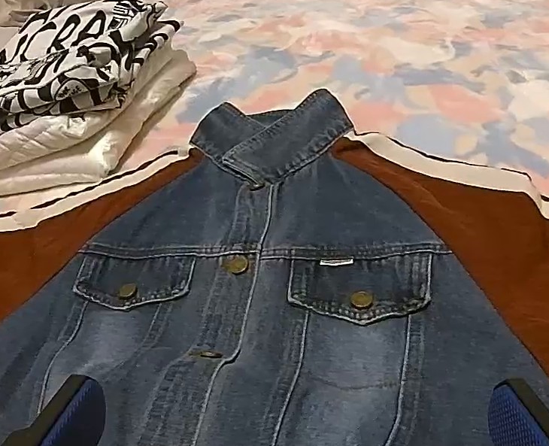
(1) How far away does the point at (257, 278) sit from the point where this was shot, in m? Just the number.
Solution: 0.42
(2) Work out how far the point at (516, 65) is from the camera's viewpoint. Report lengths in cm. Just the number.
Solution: 67
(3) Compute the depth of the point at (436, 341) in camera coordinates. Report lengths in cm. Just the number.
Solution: 34
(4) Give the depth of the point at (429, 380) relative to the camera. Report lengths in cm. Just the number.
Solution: 31
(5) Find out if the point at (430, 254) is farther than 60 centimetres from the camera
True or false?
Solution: False.
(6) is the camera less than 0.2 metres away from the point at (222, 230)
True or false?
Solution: False.
